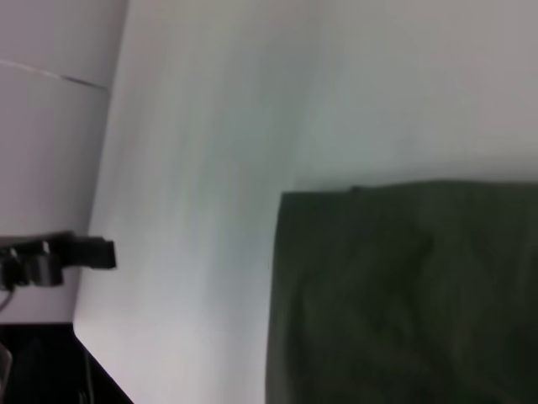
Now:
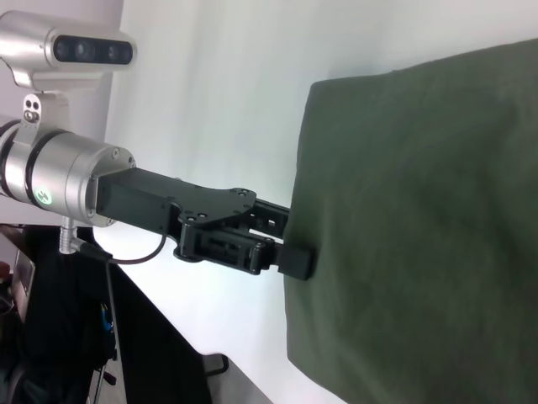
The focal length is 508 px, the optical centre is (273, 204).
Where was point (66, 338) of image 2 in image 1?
out of view
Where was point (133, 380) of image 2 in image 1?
out of view
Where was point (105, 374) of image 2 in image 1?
out of view
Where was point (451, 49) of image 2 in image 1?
[413, 173]
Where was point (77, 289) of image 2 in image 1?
[57, 380]
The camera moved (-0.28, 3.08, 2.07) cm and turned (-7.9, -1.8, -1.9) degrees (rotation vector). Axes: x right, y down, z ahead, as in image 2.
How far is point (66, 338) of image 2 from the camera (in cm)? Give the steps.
Same point in image 1: out of view, so can't triangulate
Depth ≈ 180.3 cm
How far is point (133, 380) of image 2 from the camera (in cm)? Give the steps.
Same point in image 1: out of view, so can't triangulate
Depth ≈ 76.9 cm
